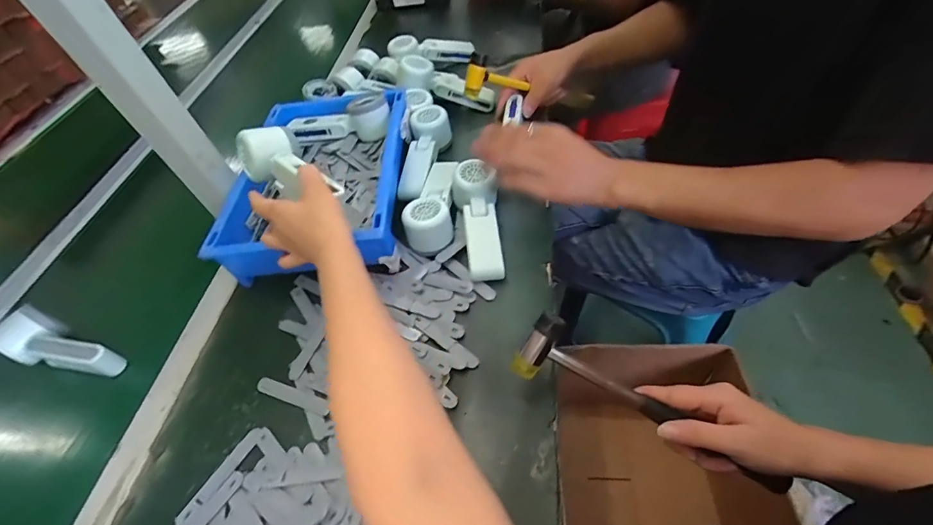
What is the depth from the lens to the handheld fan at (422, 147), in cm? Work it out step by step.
Opposite edges: (432, 104), (416, 198)
Actual size across the line of sight ~ 14.4 cm
Size in the image = sqrt((432 - 416)**2 + (198 - 104)**2) = 95 px
Focal length ~ 420 px
Depth = focal length * actual size / size in the image = 420 * 14.4 / 95 = 63.7 cm
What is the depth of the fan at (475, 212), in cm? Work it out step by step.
Opposite edges: (472, 159), (483, 281)
Actual size across the line of sight ~ 15.4 cm
Size in the image = sqrt((483 - 472)**2 + (281 - 159)**2) = 122 px
Depth = focal length * actual size / size in the image = 420 * 15.4 / 122 = 53.0 cm
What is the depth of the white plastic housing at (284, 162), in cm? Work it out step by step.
Opposite edges: (237, 134), (344, 193)
Actual size across the line of sight ~ 13.2 cm
Size in the image = sqrt((344 - 237)**2 + (193 - 134)**2) = 122 px
Depth = focal length * actual size / size in the image = 420 * 13.2 / 122 = 45.4 cm
